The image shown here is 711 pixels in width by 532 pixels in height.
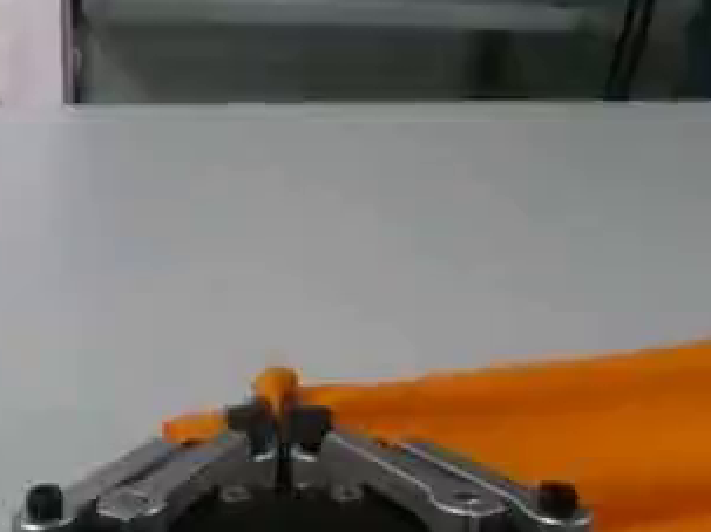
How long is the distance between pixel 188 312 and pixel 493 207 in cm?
22.3

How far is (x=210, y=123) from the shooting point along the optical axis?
1.824ft

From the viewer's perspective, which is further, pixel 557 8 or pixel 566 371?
pixel 557 8

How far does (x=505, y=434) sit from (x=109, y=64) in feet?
4.75

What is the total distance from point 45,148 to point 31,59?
1344 millimetres

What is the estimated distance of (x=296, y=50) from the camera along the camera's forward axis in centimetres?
165.8

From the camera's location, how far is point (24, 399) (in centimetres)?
27.9

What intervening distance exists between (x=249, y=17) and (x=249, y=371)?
103.2 centimetres

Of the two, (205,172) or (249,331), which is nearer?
(249,331)

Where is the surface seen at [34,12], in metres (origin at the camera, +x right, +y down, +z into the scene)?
(-0.710, -0.562, 1.602)

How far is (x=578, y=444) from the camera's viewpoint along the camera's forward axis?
29.3cm

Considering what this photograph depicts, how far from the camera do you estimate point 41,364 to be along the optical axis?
0.976ft

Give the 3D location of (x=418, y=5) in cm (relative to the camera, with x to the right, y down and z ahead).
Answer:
(10.5, -44.9, 134.5)

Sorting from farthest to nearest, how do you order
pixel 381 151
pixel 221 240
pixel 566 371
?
pixel 381 151, pixel 221 240, pixel 566 371

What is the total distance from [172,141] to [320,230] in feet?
0.49

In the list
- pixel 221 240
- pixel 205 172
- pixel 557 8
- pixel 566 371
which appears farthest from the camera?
pixel 557 8

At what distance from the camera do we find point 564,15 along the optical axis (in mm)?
1460

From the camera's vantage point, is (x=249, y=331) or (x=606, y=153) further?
(x=606, y=153)

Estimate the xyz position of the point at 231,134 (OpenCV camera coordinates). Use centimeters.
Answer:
(-8.9, -9.4, 54.3)

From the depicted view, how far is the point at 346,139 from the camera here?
1.841 ft

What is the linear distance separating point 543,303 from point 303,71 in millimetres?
1380

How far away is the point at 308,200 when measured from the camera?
466 millimetres

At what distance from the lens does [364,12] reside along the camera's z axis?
1.31 meters
